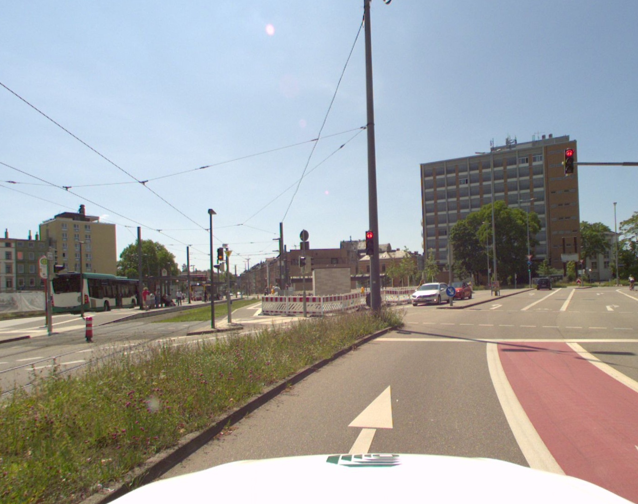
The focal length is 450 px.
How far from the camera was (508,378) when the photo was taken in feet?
21.9

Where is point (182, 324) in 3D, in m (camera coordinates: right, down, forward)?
(-6.76, 3.61, 22.88)

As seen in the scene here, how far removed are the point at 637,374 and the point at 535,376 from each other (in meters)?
1.68

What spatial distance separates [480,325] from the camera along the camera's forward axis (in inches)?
593

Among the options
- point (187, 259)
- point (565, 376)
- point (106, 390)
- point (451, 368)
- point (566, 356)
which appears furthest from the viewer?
point (187, 259)

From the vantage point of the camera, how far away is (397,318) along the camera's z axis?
49.2 feet

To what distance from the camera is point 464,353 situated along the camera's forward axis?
9338 mm

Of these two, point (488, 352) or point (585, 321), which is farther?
point (585, 321)

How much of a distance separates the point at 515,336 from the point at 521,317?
6175 mm

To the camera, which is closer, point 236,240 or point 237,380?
point 237,380

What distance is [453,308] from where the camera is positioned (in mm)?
23730

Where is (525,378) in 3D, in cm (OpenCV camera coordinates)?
(330, 197, 672)

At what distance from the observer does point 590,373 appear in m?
6.89

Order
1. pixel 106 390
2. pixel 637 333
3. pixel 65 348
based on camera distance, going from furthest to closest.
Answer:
pixel 65 348 → pixel 637 333 → pixel 106 390

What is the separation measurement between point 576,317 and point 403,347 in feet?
33.5

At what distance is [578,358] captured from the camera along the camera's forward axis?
324 inches

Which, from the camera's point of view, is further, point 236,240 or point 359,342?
point 236,240

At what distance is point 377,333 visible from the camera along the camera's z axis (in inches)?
497

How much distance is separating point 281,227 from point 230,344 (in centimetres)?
3151

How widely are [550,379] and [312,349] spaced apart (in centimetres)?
413

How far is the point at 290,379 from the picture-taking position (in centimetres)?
682

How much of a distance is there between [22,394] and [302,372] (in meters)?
3.74

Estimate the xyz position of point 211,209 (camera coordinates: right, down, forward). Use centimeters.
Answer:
(-413, -161, 1817)
